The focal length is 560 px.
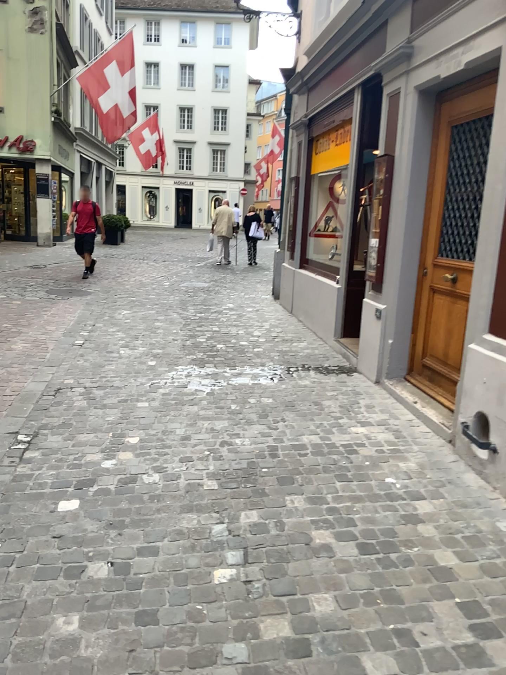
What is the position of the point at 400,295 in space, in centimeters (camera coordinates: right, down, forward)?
(118, -28, 444)

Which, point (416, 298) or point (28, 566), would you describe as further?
point (416, 298)

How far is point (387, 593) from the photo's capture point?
2119mm

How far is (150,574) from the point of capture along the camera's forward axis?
7.25 feet

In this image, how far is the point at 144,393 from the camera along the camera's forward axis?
4273 millimetres

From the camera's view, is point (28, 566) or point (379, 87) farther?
point (379, 87)

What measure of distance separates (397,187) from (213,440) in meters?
2.41

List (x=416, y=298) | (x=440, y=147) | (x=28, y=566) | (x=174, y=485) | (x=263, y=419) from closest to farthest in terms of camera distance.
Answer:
(x=28, y=566)
(x=174, y=485)
(x=263, y=419)
(x=440, y=147)
(x=416, y=298)

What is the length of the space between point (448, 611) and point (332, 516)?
0.71 m

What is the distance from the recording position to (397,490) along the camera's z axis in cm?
289

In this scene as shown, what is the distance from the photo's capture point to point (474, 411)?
10.7ft

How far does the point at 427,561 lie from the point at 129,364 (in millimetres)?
3259

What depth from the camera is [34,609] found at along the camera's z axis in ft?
6.62

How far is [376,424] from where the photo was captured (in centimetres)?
376

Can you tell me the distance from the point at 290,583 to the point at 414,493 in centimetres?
98

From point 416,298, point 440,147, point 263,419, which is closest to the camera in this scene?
point 263,419

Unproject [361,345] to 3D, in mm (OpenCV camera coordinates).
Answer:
(942, 132, 4832)

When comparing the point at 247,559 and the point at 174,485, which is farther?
the point at 174,485

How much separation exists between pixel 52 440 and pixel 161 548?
136 centimetres

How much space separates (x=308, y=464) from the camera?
318cm

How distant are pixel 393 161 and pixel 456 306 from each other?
1309mm

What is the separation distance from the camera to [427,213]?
4.28m

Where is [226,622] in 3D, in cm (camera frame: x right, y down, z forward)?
(-9, 103, 197)
